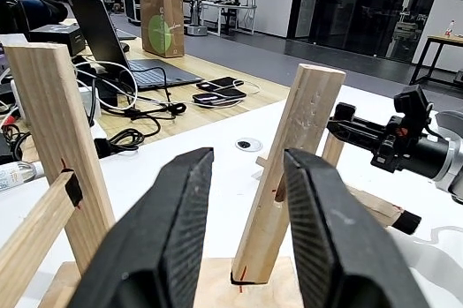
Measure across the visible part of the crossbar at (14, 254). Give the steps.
Actual size ≈ 2.3 cm
Edges: (3, 247), (37, 268)
Size in the image = √((37 - 3)² + (268 - 247)²) = 40 px
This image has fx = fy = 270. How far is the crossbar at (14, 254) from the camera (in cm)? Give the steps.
Distance from the camera = focal length × actual size / size in the image = 270 × 2.3 / 40 = 15.5 cm
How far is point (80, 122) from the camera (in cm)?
20.7
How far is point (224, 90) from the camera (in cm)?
87.3
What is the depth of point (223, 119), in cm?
69.9
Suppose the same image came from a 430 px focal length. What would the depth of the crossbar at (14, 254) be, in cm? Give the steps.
Distance from the camera = focal length × actual size / size in the image = 430 × 2.3 / 40 = 24.7 cm
